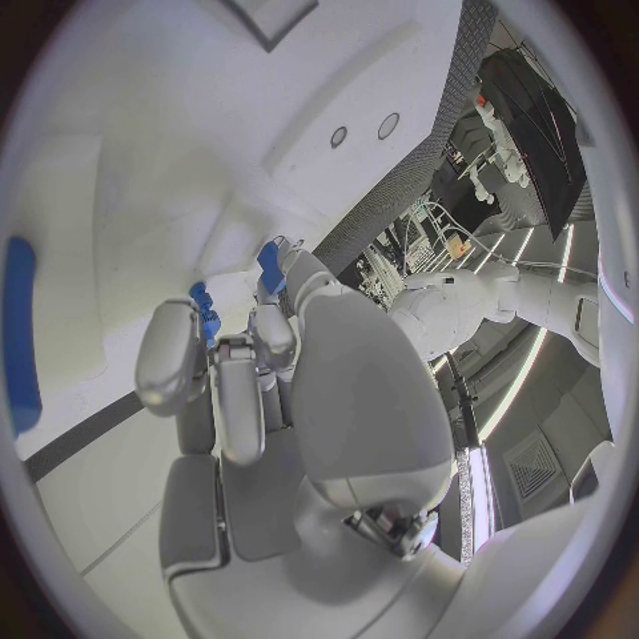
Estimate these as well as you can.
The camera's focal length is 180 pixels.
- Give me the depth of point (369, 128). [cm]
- ~9.3 cm.
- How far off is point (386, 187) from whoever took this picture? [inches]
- ~9.4 in.
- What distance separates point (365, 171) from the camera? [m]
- ~0.145 m.
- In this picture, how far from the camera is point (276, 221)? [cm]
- ~12.5 cm.
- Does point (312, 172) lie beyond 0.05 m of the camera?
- Yes.
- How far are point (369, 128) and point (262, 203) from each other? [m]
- ~0.084 m.
